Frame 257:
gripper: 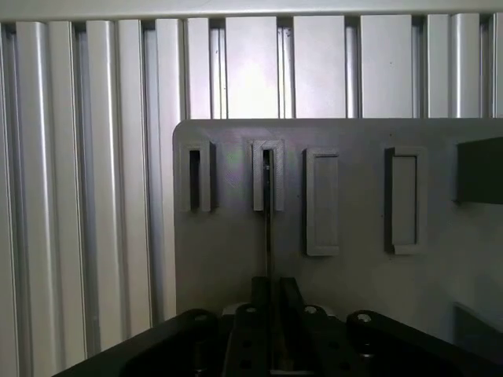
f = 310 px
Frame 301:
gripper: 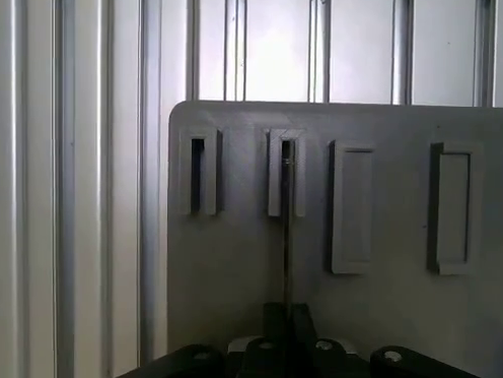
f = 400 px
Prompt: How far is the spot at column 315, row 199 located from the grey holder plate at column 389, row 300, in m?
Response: approximately 0.059 m

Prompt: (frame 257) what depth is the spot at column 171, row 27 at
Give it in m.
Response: approximately 0.178 m

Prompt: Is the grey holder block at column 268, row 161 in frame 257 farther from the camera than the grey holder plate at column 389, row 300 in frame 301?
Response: no

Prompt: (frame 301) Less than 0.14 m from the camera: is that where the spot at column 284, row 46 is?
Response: no

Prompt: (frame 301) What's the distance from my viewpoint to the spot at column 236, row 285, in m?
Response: approximately 0.185 m

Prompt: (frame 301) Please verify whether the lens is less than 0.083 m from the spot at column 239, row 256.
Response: no

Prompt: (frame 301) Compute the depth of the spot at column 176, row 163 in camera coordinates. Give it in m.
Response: approximately 0.184 m

